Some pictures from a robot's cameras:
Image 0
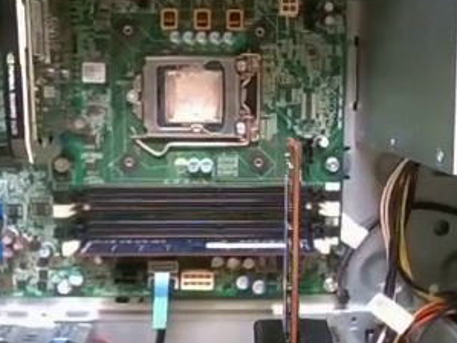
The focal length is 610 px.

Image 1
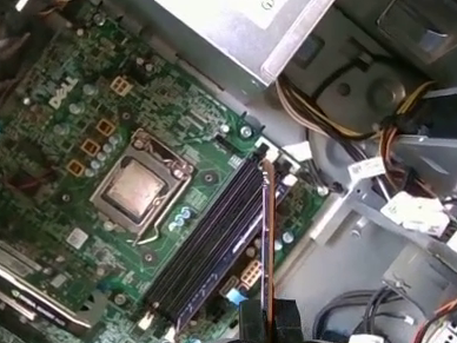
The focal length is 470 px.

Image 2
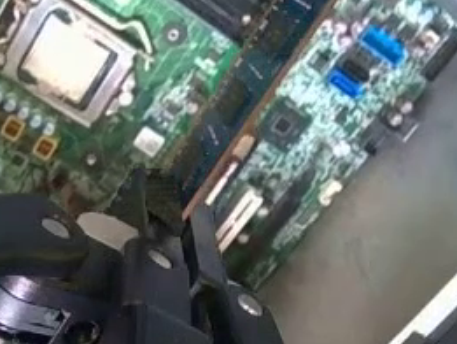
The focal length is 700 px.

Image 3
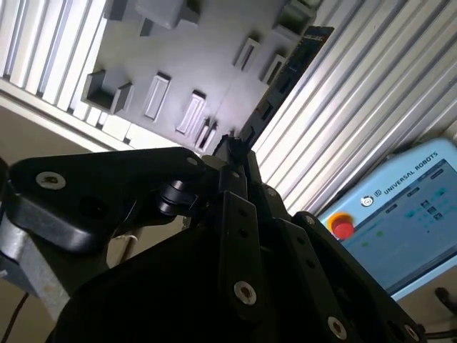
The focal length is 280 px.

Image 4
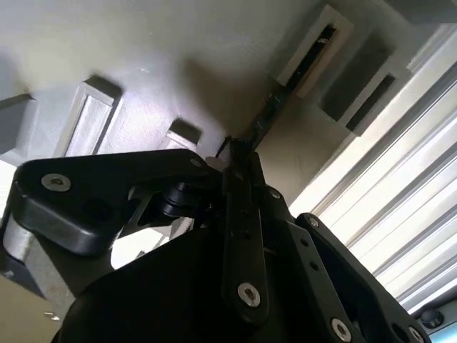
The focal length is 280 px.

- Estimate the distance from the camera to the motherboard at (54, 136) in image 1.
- 33.9 centimeters
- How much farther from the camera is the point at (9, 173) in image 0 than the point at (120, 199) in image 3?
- 27.5 centimeters
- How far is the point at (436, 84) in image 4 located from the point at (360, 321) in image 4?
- 14.0 centimeters
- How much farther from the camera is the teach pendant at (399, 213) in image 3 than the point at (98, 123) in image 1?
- 6.3 centimeters
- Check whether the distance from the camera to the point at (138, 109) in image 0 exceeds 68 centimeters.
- no
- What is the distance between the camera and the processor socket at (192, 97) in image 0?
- 34.2 centimeters
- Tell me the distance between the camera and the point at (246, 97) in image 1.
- 29.8 centimeters
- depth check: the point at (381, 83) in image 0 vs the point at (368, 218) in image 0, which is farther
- the point at (368, 218) in image 0
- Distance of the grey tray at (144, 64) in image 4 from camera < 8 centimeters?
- no
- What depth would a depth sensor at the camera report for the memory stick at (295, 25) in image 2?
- 15.4 centimeters
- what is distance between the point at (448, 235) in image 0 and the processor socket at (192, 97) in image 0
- 18.0 centimeters
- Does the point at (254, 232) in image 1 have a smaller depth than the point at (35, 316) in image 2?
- no
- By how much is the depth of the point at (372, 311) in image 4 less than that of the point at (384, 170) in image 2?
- 27.7 centimeters
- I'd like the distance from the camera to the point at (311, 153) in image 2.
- 37.1 centimeters
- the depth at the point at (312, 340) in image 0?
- 15.3 centimeters
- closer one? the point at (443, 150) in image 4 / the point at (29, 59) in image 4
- the point at (29, 59) in image 4
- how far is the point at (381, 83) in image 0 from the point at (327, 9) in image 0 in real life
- 6.0 centimeters
